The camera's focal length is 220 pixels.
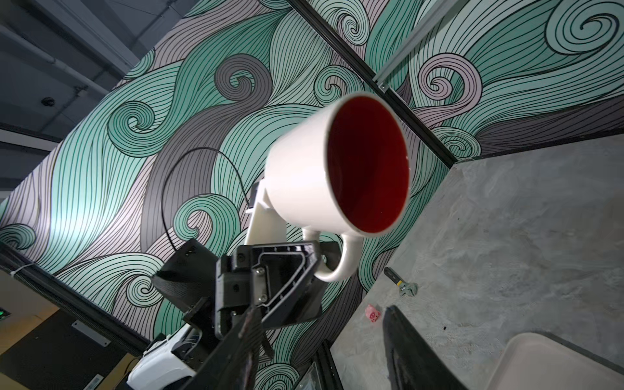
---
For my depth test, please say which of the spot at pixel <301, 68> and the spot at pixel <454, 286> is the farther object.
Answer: the spot at pixel <301, 68>
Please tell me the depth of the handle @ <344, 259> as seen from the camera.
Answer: 14.0 centimetres
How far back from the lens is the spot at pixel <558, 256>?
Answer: 35.4 centimetres
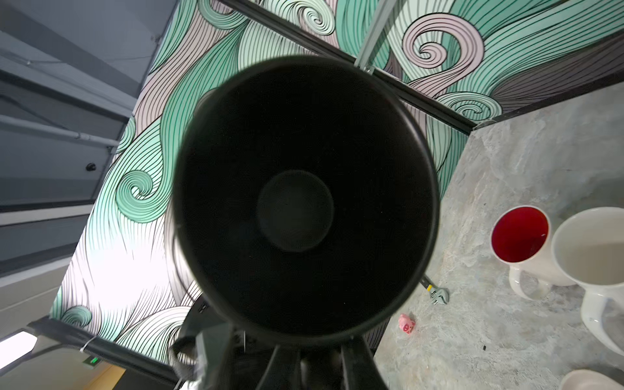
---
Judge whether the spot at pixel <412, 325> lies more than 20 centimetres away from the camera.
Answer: yes
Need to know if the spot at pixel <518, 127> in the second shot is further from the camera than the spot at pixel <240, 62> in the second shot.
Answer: no
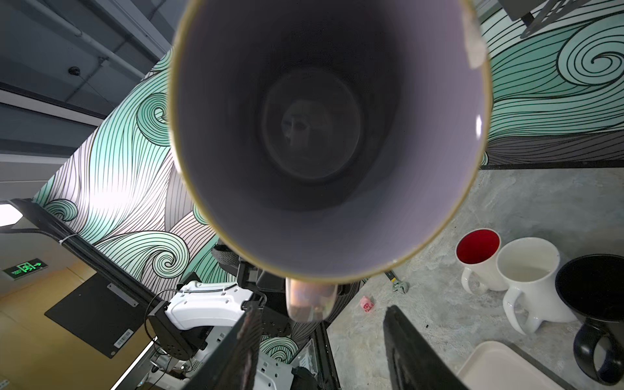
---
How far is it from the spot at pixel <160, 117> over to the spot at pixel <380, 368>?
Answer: 87.7 centimetres
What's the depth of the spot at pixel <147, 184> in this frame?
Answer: 68.1 centimetres
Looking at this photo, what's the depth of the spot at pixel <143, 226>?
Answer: 68.9 centimetres
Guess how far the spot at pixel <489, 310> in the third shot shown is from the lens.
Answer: 41.2 centimetres
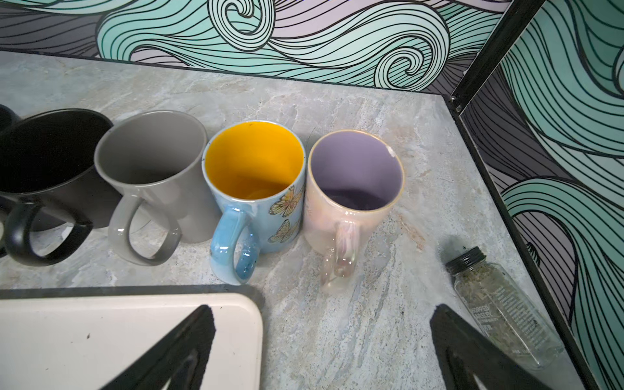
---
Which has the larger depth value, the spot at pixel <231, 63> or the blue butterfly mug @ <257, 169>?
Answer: the spot at pixel <231, 63>
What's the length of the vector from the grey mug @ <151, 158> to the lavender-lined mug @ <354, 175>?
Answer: 21.4 centimetres
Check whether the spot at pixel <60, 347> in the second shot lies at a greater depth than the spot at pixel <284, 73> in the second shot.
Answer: yes
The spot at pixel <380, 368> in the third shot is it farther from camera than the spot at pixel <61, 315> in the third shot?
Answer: no
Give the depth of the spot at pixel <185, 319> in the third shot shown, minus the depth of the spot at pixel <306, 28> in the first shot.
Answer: -34.2 centimetres
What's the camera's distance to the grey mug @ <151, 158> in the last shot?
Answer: 21.8 centimetres
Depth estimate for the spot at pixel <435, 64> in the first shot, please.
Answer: 58.4 centimetres
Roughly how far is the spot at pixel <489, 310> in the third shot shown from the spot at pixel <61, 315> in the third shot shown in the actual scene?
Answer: 114.2 centimetres
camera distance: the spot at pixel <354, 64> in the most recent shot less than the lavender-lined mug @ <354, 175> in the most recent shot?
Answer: no
